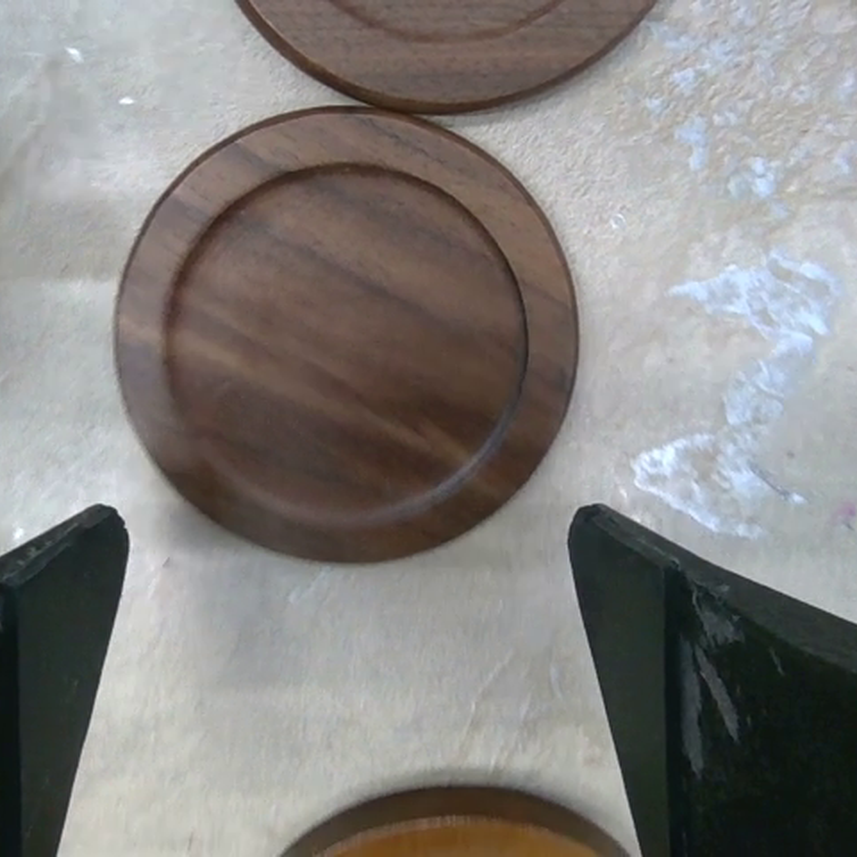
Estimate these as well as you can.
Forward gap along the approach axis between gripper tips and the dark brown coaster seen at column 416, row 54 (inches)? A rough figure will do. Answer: 2 inches.
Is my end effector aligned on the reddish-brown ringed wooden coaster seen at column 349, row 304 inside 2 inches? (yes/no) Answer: Yes.
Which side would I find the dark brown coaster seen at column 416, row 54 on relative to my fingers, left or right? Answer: Right.
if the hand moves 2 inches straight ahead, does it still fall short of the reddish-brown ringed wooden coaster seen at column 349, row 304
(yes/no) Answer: No.
